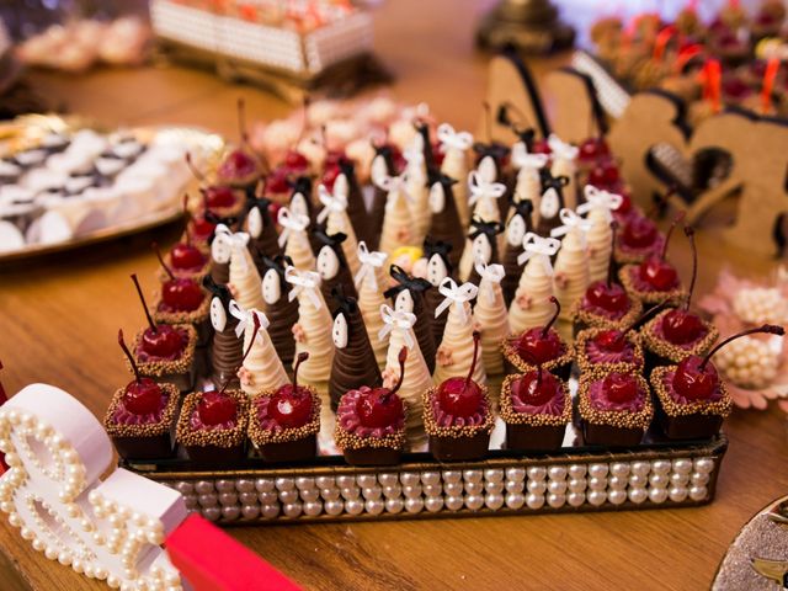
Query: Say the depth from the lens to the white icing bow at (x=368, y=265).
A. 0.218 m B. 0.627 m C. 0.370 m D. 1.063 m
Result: B. 0.627 m
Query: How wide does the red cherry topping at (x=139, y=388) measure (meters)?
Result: 0.017 m.
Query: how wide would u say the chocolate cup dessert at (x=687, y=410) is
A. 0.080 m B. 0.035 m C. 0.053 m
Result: B. 0.035 m
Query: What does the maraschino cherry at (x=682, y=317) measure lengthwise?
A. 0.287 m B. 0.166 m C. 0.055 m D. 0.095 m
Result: C. 0.055 m
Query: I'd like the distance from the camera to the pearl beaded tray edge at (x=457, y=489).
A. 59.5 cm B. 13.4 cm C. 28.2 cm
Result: A. 59.5 cm
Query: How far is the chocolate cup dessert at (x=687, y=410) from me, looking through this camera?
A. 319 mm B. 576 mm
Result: B. 576 mm
